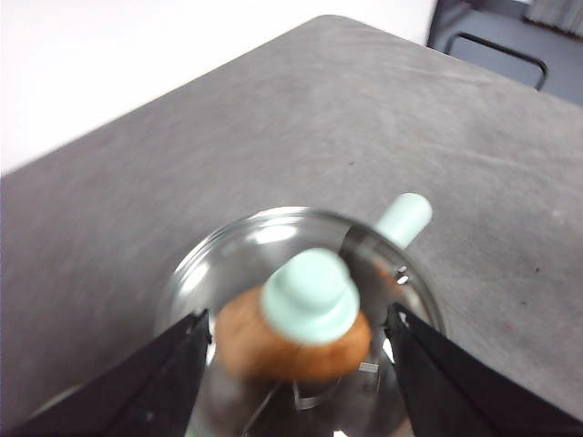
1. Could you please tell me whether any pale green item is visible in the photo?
Yes, there is something pale green in view.
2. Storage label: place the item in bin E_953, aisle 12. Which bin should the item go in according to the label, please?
The item should go in bin E_953.
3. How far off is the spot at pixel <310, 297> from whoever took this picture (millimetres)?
198 millimeters
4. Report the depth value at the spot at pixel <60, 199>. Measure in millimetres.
452 millimeters
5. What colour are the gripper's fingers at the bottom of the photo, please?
The gripper's fingers are black.
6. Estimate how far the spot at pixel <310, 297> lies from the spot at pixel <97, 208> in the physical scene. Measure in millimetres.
337 millimeters
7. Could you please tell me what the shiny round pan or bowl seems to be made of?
It seems to be made of metal.
